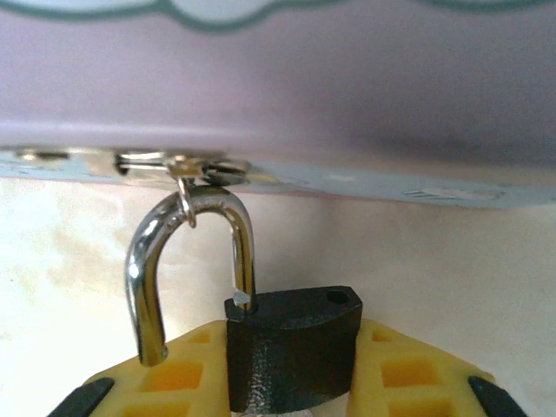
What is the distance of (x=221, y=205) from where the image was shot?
0.217 ft

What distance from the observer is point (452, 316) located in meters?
0.094

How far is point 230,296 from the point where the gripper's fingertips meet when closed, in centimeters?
1.9

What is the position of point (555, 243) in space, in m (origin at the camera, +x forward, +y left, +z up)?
(0.093, -0.076, -0.009)

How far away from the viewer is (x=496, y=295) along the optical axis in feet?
0.306

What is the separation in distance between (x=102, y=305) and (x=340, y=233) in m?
0.074

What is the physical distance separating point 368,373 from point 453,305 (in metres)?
0.041

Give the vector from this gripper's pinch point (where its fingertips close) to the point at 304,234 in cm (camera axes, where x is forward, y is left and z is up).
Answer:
(0.4, -0.7, 2.9)

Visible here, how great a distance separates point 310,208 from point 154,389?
59mm

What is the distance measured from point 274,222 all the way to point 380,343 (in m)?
0.042

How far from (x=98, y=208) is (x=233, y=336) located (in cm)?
5.8

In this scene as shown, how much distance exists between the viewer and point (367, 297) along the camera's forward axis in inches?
3.77

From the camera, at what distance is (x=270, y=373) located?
76mm

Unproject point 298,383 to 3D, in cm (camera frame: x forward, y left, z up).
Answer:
(7.7, -0.5, -3.9)

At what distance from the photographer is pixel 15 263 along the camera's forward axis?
0.104m

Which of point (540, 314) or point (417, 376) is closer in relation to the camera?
point (417, 376)

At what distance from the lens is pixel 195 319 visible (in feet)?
0.325

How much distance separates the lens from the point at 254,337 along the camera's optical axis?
75mm

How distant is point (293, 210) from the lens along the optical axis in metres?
0.098

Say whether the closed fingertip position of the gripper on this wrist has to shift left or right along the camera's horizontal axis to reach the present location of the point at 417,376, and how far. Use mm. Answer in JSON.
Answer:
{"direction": "right", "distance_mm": 26}

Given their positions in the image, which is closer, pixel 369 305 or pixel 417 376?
pixel 417 376

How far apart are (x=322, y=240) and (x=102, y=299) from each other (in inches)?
2.67

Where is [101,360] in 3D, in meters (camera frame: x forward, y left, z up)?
(0.101, 0.053, -0.044)

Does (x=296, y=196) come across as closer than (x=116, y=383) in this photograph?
No
